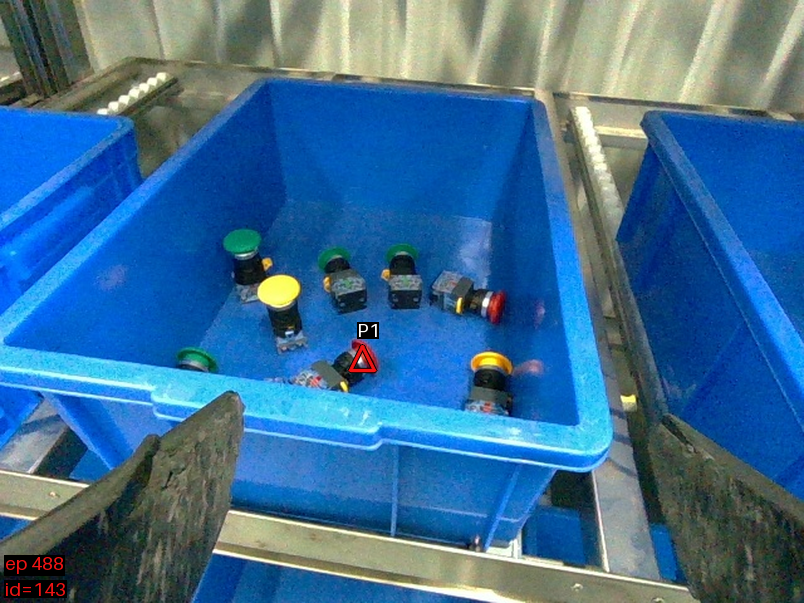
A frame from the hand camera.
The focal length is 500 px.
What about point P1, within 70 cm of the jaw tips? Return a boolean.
True
